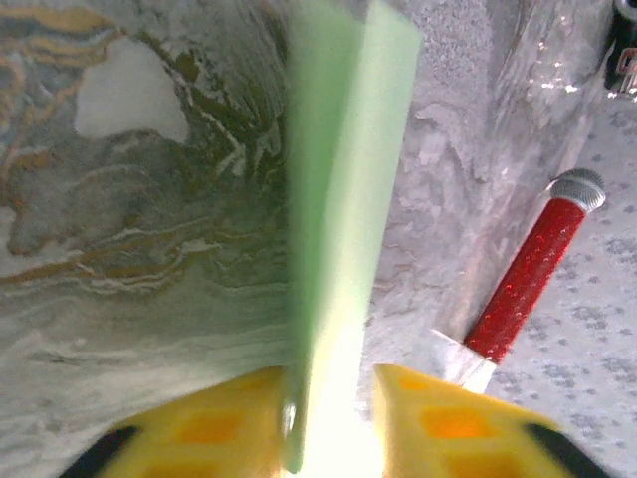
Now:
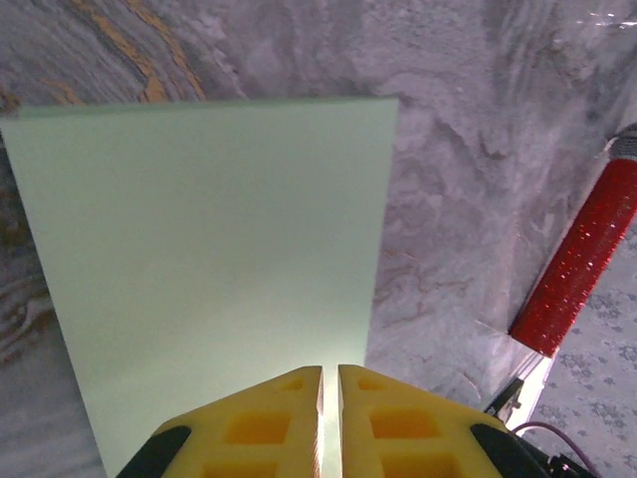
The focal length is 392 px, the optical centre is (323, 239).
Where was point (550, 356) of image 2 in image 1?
[497, 365]
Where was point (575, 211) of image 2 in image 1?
[522, 239]
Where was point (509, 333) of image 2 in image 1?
[464, 342]
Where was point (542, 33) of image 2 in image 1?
[521, 86]
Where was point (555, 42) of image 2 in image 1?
[528, 95]
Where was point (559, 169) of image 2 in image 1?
[516, 200]
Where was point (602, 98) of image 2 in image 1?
[550, 145]
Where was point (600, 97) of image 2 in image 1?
[549, 144]
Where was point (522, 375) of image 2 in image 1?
[468, 383]
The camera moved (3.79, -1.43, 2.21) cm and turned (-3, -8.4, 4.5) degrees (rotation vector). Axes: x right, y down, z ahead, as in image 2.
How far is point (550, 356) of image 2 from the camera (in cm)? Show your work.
In image 1: (497, 365)
Lens distortion: small
Without the rotation = (497, 365) rotated by (3, 8.4, -4.5) degrees = (577, 335)
Disparity in x = 577 − 550 = 27 px
Pixels from centre = 577 − 323 = 254 px
Depth = (focal length × move right − pixels from centre × move ahead) ÷ disparity = (392 × 3.79 − 254 × 2.21) ÷ 27 = (1485.68 − 561.34) ÷ 27 = 924.34 ÷ 27 = 34.2 cm
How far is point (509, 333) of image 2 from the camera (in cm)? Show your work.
In image 1: (464, 342)
Lens distortion: small
Without the rotation = (464, 342) rotated by (3, 8.4, -4.5) degrees = (538, 312)
Disparity in x = 538 − 509 = 29 px
Pixels from centre = 538 − 323 = 215 px
Depth = (focal length × move right − pixels from centre × move ahead) ÷ disparity = (392 × 3.79 − 215 × 2.21) ÷ 29 = (1485.68 − 475.15) ÷ 29 = 1010.53 ÷ 29 = 34.8 cm
